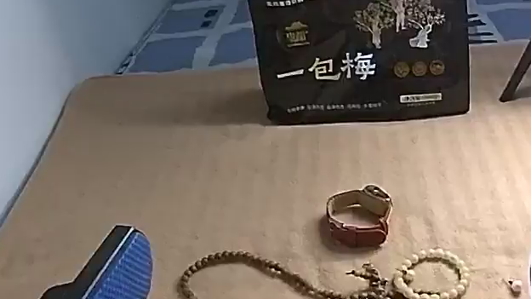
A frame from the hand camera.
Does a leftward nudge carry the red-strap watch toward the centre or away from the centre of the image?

toward the centre

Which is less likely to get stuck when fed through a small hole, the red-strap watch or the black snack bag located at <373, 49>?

the red-strap watch

